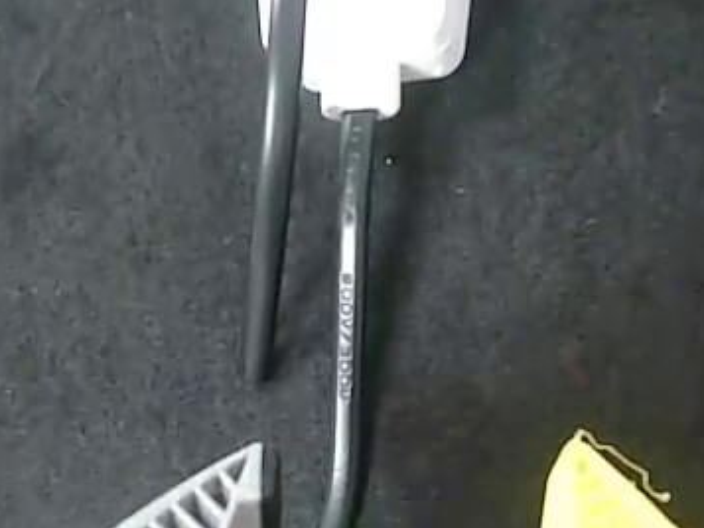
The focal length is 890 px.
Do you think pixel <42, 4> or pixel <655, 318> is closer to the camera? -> It looks like pixel <655, 318> is nearer.
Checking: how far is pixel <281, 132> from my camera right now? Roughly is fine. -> Somewhere near 14 cm.
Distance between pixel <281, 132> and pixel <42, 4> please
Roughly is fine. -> Roughly 7 cm.
